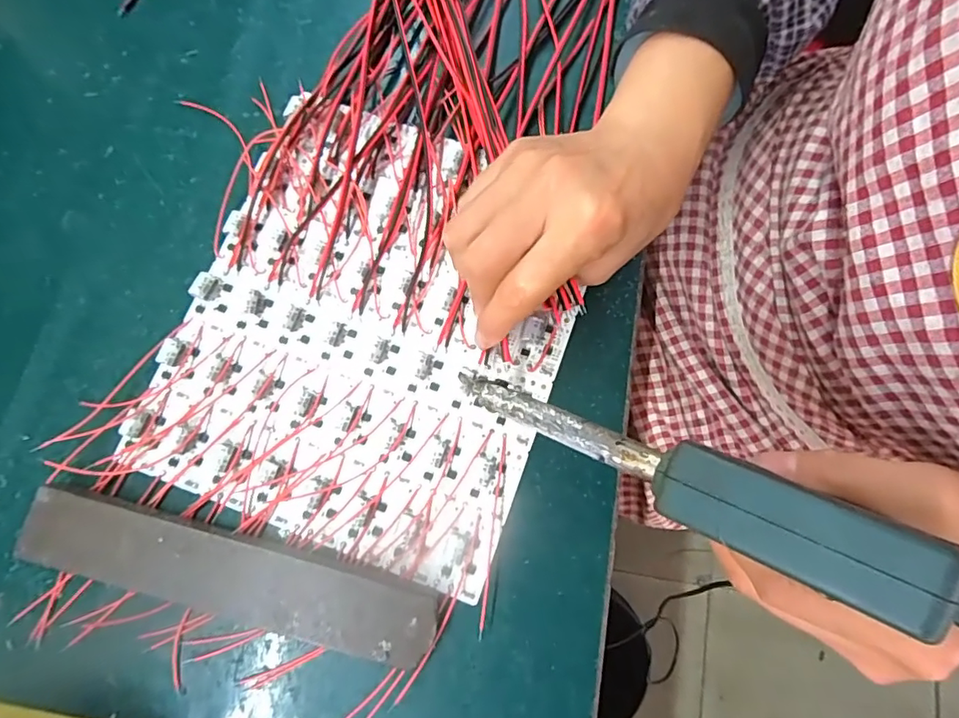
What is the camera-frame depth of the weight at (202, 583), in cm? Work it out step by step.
Edge pixels: (27, 517), (436, 629)
Physical size across the view ≈ 20.5 cm
Size in pixels = √((436 − 27)² + (629 − 517)²) = 424 px
Focal length ≈ 520 px
Depth = focal length × physical size / size in pixels = 520 × 20.5 / 424 = 25.1 cm
